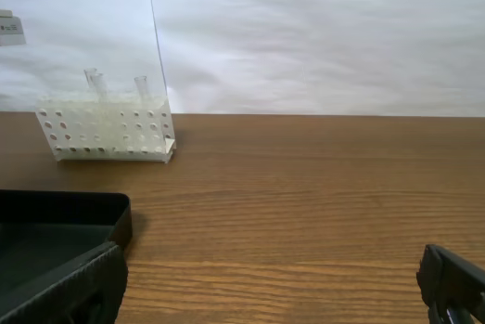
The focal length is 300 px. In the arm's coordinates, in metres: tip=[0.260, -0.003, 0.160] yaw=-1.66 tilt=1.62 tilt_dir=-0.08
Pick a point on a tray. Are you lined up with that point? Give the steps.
Tray: pixel (51, 222)
Going straight down, the gripper lands: below the picture
Gap right in the picture ≈ -0.262 m
Gap up in the picture ≈ 0.173 m
Picture right, in the arm's axes = (cos(yaw), sin(yaw)) = (cos(-1.66), sin(-1.66)) = (-0.089, -0.996)
Picture up, in the arm's axes = (-sin(yaw), cos(yaw)) = (0.996, -0.089)
Move = gap right × picture right + gap up × picture up = -0.262 × (-0.089, -0.996) + 0.173 × (0.996, -0.089) = (0.196, 0.246) m
Target = tip + move = (0.260, -0.003) + (0.196, 0.246) = (0.456, 0.243) m
Distance to move = √(0.196² + 0.246²) = 0.315 m
Lined up (within 0.02 m)? 0.315 ≥ 0.02, so no
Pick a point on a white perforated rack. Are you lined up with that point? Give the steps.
White perforated rack: pixel (106, 134)
Going straight down, the gripper lands: below the picture
Gap right in the picture ≈ -0.269 m
Gap up in the picture ≈ 0.322 m
Picture right, in the arm's axes = (cos(yaw), sin(yaw)) = (cos(-1.66), sin(-1.66)) = (-0.089, -0.996)
Picture up, in the arm's axes = (-sin(yaw), cos(yaw)) = (0.996, -0.089)
Move = gap right × picture right + gap up × picture up = -0.269 × (-0.089, -0.996) + 0.322 × (0.996, -0.089) = (0.345, 0.239) m
Target = tip + move = (0.260, -0.003) + (0.345, 0.239) = (0.605, 0.236) m
Distance to move = √(0.345² + 0.239²) = 0.420 m
Lined up (within 0.02 m)? 0.420 ≥ 0.02, so no
